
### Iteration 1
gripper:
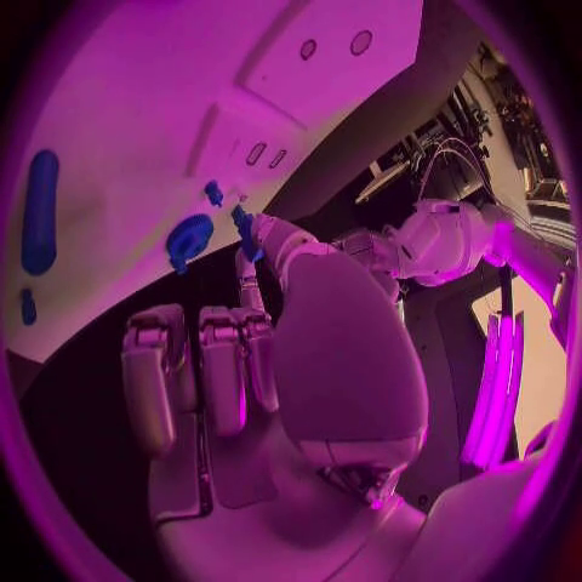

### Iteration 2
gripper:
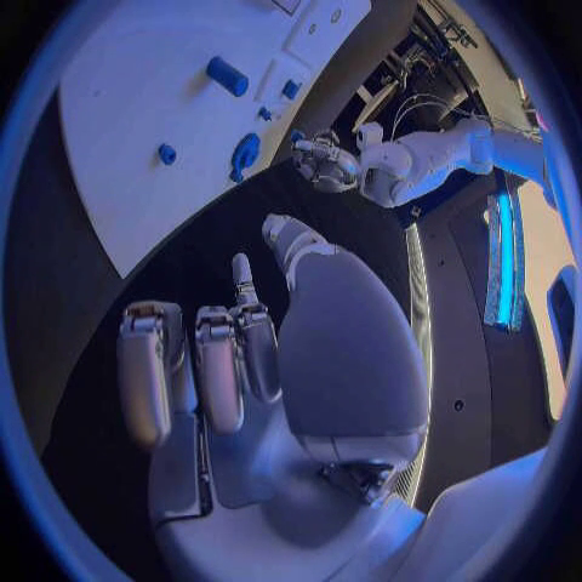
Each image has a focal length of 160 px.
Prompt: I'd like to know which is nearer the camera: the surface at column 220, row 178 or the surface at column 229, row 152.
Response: the surface at column 229, row 152

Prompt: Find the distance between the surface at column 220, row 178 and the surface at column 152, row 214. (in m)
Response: 0.134 metres

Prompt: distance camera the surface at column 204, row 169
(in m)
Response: 0.189 metres

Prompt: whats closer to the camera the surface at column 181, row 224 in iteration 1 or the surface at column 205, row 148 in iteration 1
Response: the surface at column 205, row 148 in iteration 1

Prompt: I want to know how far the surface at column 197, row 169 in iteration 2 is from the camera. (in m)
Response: 0.176 metres

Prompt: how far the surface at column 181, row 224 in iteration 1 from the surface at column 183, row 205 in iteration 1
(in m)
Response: 0.024 metres

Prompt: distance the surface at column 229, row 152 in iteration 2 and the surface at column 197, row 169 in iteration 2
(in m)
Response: 0.065 metres

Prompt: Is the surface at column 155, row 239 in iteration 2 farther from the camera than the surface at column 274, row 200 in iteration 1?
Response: no

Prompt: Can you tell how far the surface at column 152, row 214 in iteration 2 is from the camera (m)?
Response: 0.151 metres

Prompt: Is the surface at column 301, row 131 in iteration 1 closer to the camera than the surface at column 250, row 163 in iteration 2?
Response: yes

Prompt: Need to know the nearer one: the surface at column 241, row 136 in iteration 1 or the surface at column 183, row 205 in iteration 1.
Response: the surface at column 241, row 136 in iteration 1

